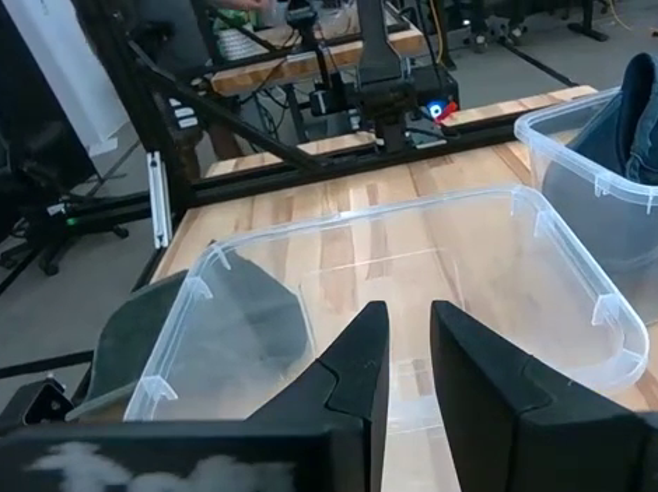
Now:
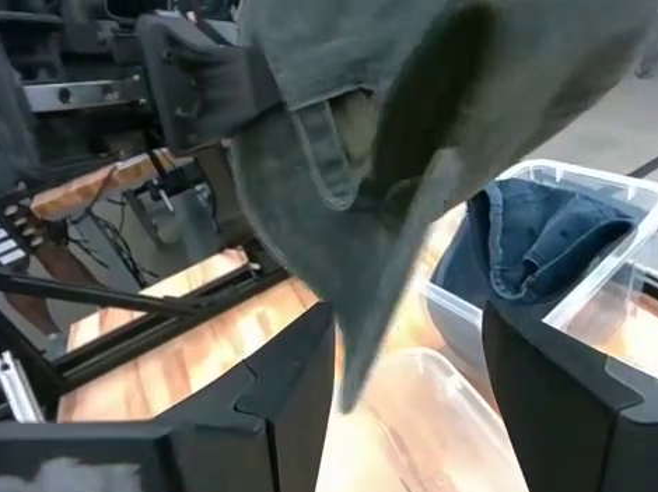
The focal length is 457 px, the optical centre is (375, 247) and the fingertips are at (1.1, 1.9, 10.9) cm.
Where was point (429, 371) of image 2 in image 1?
[520, 205]
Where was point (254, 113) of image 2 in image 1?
out of view
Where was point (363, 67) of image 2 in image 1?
out of view
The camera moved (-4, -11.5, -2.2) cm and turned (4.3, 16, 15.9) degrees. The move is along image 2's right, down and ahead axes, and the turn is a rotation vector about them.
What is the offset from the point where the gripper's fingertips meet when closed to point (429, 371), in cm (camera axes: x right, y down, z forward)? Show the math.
In image 1: (520, 205)
Lens distortion: small
Corrected for the turn = (520, 205) rotated by (-4.3, -16, -15.9) degrees = (377, 221)
Parallax in y = 221 - 371 = -150 px
Pixels from centre = 221 - 247 = -26 px
Depth = (focal length · move down - pixels from centre · move ahead) / parallax = (457 · (-11.5) - (-26) · (-2.2)) / (-150) = (-5255.5 - 57.2) / (-150) = -5312.7 / (-150) = 35.4 cm
Right of the camera = (x - centre x) · depth / focal length = (429 - 375) · 35.4 / 457 = 4.2 cm
Down from the camera = (y - centre y) · depth / focal length = (371 - 247) · 35.4 / 457 = 9.6 cm
Offset = (right, down, depth) - fingertips = (4.2, 9.6, 35.4) - (1.1, 1.9, 10.9) = (3.1, 7.7, 24.5) cm
If I closed now, would that point be between the fingertips? no
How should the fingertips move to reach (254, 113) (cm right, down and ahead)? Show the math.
In image 1: out of view, so can't triangulate
Depth ≈ 20.6 cm
Right of the camera = (x - centre x) · depth / focal length = (254 - 375) · 20.6 / 457 = -5.5 cm
Down from the camera = (y - centre y) · depth / focal length = (113 - 247) · 20.6 / 457 = -6.0 cm
Offset = (right, down, depth) - fingertips = (-5.5, -6.0, 20.6) - (1.1, 1.9, 10.9) = (-6.6, -7.9, 9.7) cm
If I closed now, would that point be between the fingertips? no
